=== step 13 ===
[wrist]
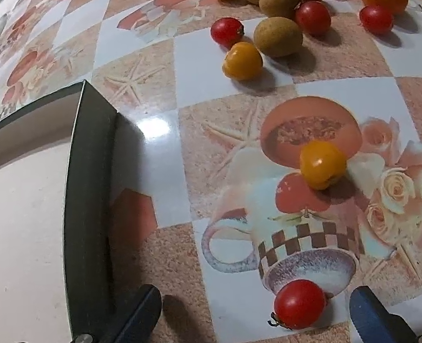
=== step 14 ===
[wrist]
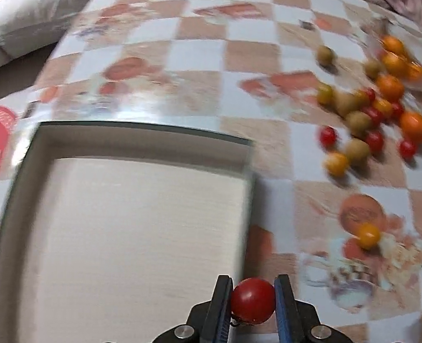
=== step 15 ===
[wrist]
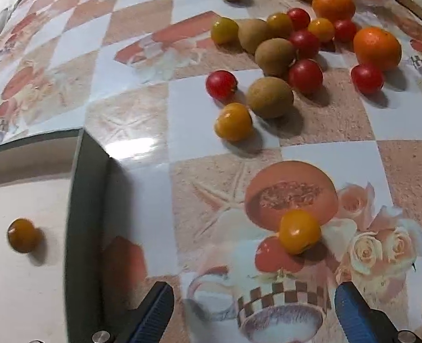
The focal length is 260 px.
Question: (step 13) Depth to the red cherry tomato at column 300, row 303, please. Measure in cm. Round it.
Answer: Roughly 9 cm.

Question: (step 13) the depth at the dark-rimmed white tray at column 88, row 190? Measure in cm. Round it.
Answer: 12 cm from the camera.

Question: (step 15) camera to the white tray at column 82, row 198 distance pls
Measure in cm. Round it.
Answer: It's 12 cm away.

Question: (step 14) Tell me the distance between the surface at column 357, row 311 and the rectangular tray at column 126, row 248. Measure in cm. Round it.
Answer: Estimated: 20 cm.

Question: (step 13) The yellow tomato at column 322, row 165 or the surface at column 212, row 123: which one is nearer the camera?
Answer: The yellow tomato at column 322, row 165 is in front.

